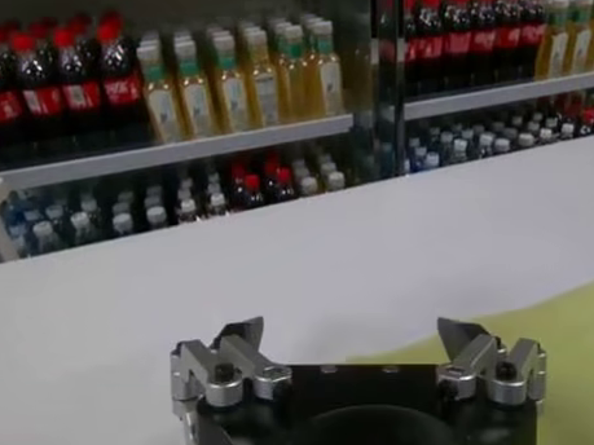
Q: Determine whether the surface at column 14, row 57 is located at a distance greater than 63 cm from the camera.
A: Yes.
Q: How far does the camera sit from the surface at column 126, row 140 (centimeters)? Round it.
A: 91 cm.
Q: how far between the surface at column 14, row 57 and the surface at column 537, row 127
Give it in centimeters. Round it.
A: 127 cm.
Q: The surface at column 1, row 123 further away than the surface at column 498, row 75?
A: No.
Q: Give me the range from the camera to the surface at column 537, row 127. Give it in centimeters. Round it.
A: 119 cm.
Q: How far is the surface at column 210, row 32 from me, looking through this camera (centimeters)? Round it.
A: 94 cm.
